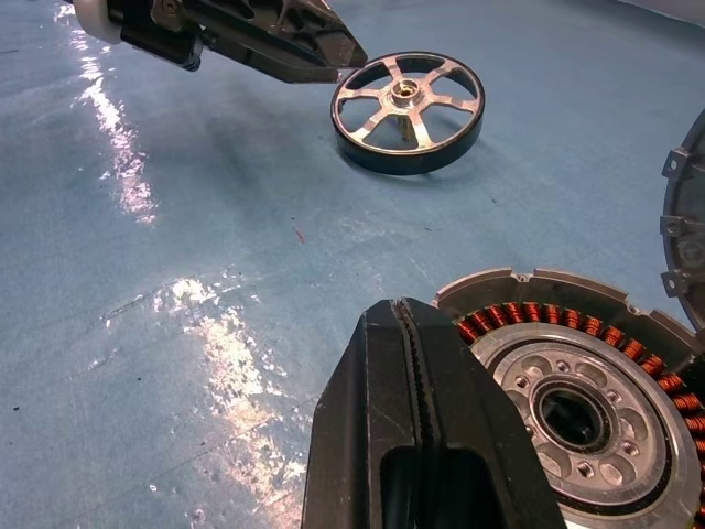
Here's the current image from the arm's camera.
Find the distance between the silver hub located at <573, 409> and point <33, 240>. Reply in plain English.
Somewhere around 0.220 m.
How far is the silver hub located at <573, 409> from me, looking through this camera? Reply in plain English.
Somewhere near 0.121 m.
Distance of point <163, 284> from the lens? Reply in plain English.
Its depth is about 0.175 m.
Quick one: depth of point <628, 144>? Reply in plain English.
It's about 0.274 m away.
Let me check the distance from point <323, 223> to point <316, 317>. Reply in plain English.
About 0.056 m apart.
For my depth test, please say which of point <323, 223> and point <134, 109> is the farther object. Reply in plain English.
Probably point <134, 109>.
